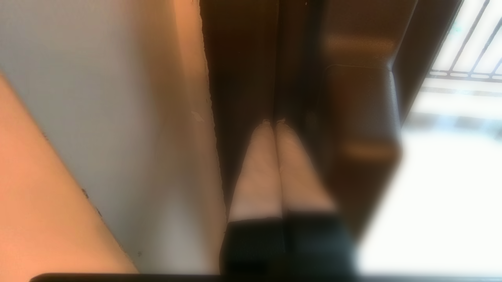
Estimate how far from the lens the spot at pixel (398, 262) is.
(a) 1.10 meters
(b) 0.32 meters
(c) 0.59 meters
a
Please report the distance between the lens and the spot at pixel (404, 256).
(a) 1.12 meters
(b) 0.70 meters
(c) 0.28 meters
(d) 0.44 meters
a
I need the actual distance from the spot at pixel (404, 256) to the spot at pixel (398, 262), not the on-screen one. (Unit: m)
0.05 meters
